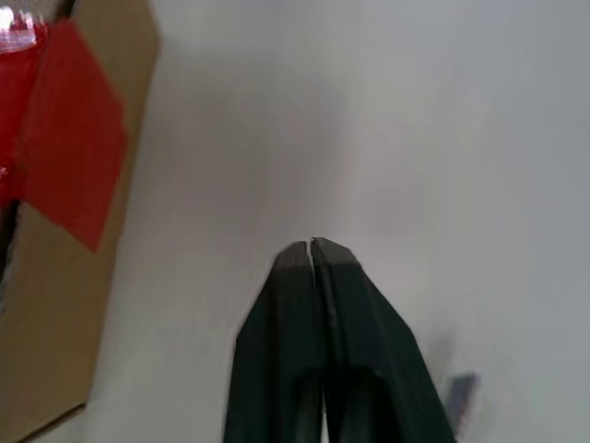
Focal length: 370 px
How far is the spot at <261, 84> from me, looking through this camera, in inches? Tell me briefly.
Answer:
The distance from the camera to the spot at <261, 84> is 6.2 inches.
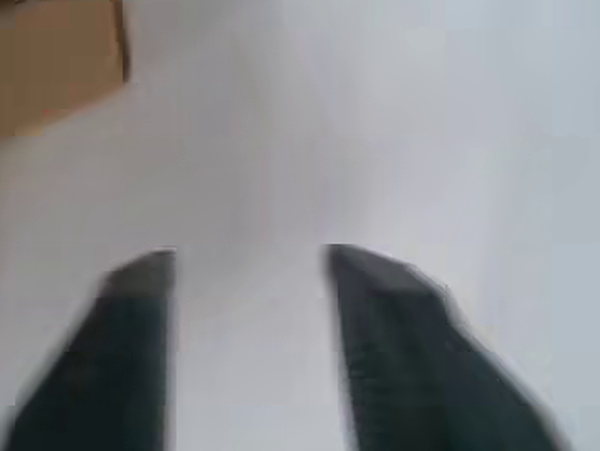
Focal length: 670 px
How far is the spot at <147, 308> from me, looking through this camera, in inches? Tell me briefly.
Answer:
The distance from the camera to the spot at <147, 308> is 3.0 inches.
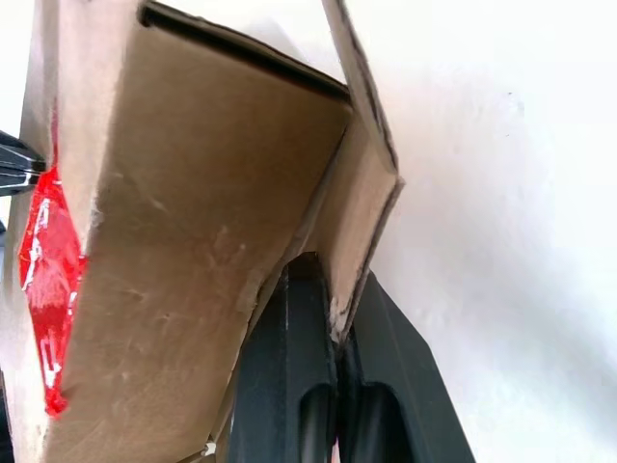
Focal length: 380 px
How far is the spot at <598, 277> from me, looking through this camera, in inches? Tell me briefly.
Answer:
The distance from the camera to the spot at <598, 277> is 3.2 inches.
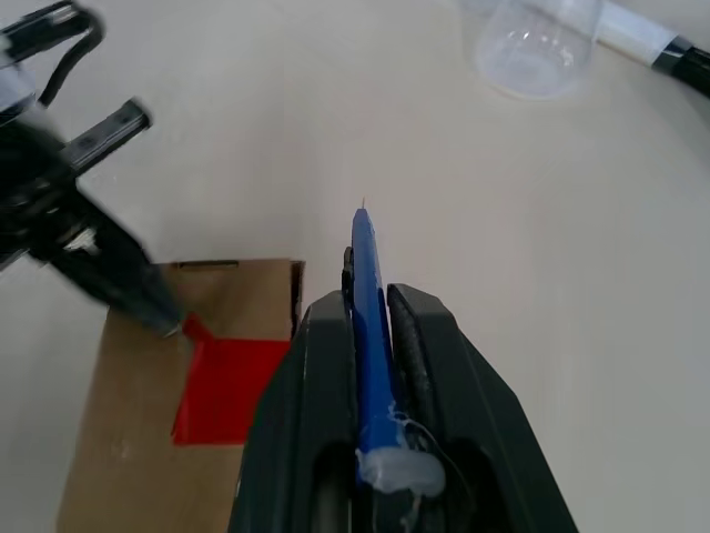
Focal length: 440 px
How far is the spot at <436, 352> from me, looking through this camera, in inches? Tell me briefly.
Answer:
The distance from the camera to the spot at <436, 352> is 2.6 inches.
